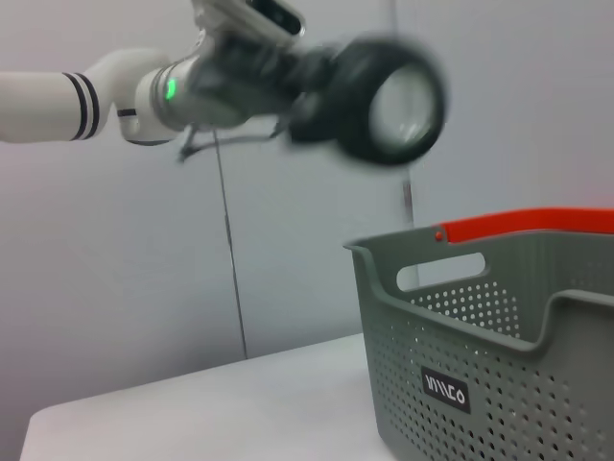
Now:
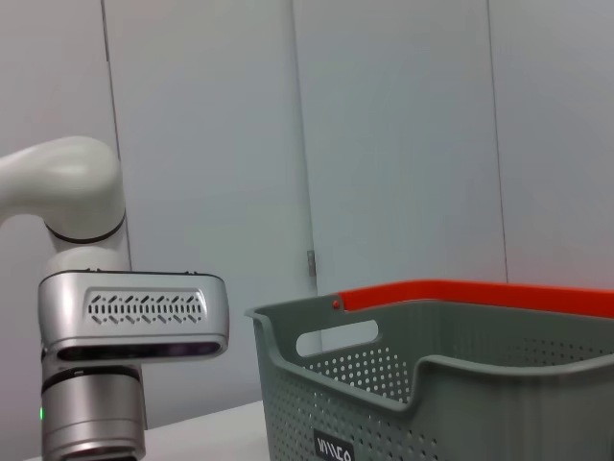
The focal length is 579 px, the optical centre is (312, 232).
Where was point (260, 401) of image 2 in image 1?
[359, 336]
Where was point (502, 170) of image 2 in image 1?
out of view
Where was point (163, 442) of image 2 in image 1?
[265, 372]
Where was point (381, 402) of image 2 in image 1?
[503, 341]
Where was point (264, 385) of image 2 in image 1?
[365, 320]
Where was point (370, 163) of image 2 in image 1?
[474, 82]
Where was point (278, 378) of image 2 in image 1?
[381, 314]
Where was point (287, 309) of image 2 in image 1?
[387, 242]
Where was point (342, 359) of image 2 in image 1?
[445, 294]
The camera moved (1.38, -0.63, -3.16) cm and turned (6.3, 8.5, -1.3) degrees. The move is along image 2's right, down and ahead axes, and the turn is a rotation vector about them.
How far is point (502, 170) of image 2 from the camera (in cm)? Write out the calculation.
Match in image 1: out of view, so can't triangulate
Depth ≈ 64.9 cm
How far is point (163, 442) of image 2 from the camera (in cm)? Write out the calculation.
Match in image 1: (265, 372)
Lens distortion: small
With the camera's turn undone = (265, 372) rotated by (-6.3, -8.5, 1.3) degrees = (169, 444)
Shift in x = 169 − 163 = 6 px, too small to triangulate
Depth ≈ 78.9 cm
